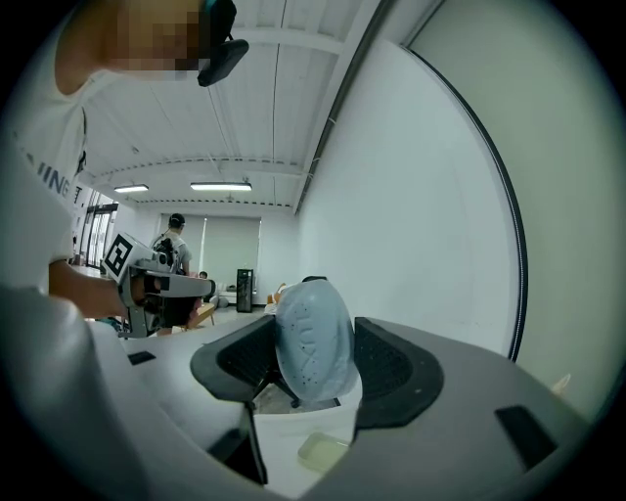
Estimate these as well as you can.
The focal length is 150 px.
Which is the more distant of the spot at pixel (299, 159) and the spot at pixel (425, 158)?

My answer is the spot at pixel (299, 159).

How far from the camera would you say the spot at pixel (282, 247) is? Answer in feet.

The camera is 13 feet from the spot at pixel (282, 247).

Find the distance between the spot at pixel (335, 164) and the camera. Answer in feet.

Looks like 4 feet.

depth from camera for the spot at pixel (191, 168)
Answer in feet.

Roughly 7 feet from the viewpoint.

